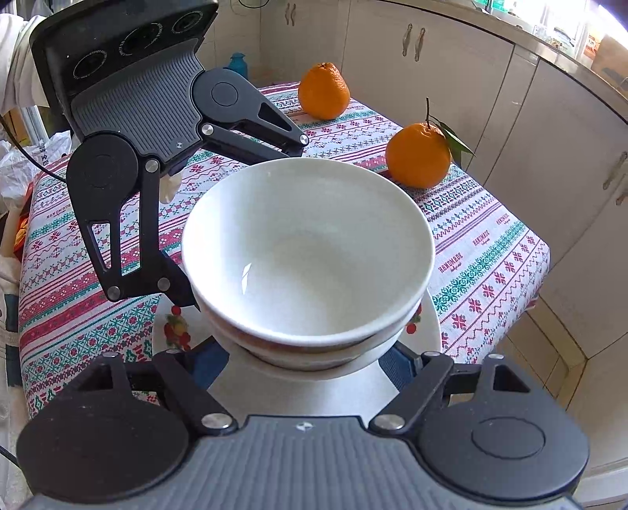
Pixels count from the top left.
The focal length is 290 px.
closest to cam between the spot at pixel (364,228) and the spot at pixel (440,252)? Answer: the spot at pixel (364,228)
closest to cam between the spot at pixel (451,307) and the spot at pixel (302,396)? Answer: the spot at pixel (302,396)
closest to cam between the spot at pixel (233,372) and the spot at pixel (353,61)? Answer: the spot at pixel (233,372)
